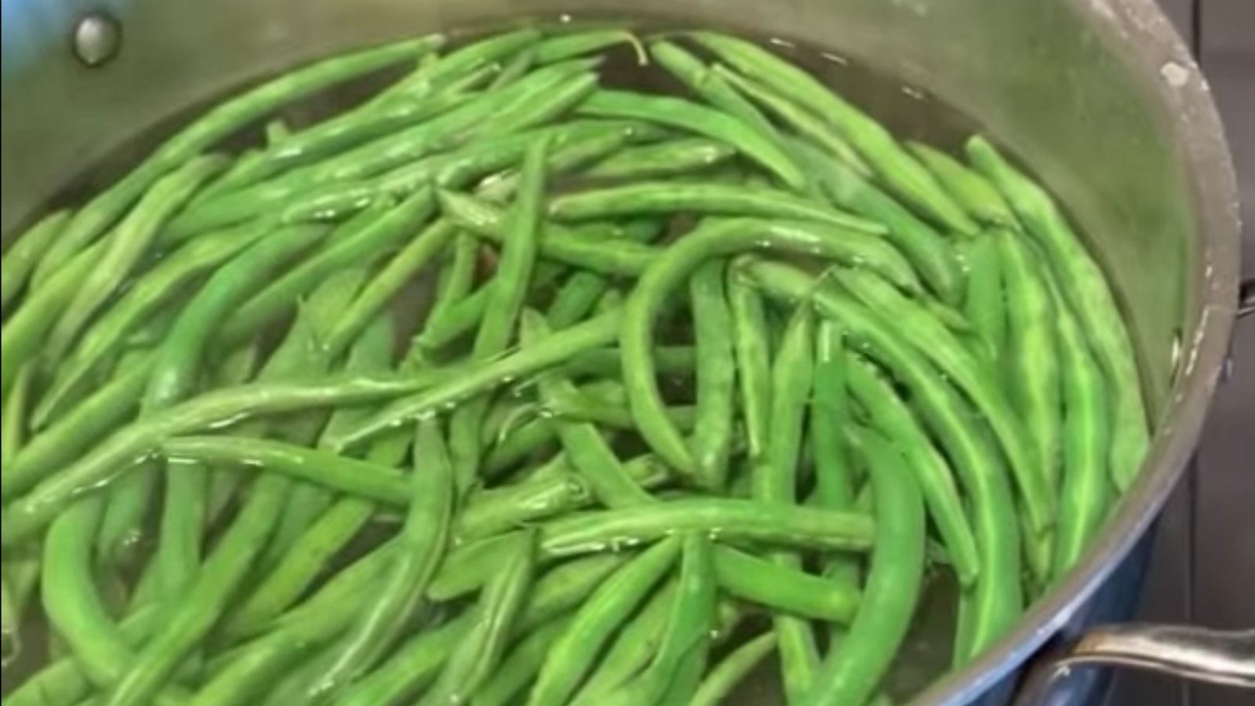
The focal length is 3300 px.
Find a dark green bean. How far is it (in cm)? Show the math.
Location: (958, 447)
Opposite edges: (784, 267), (1022, 605)
Apparent size = √((1022 - 784)² + (605 - 267)²) = 413 px
Physical size ≈ 10.3 cm
Depth = focal length · physical size / apparent size = 3300 · 10.3 / 413 = 82.3 cm
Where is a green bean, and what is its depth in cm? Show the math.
Location: (220, 129)
Opposite edges: (35, 273), (438, 35)
Apparent size = √((438 - 35)² + (273 - 35)²) = 468 px
Physical size ≈ 13.7 cm
Depth = focal length · physical size / apparent size = 3300 · 13.7 / 468 = 96.6 cm
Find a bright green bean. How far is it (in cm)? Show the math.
Location: (1083, 305)
Opposite edges: (978, 137), (1141, 463)
Apparent size = √((1141 - 978)² + (463 - 137)²) = 364 px
Physical size ≈ 9.5 cm
Depth = focal length · physical size / apparent size = 3300 · 9.5 / 364 = 86.1 cm
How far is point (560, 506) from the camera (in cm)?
83.5
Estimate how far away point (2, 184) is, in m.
0.963
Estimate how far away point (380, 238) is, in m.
0.907
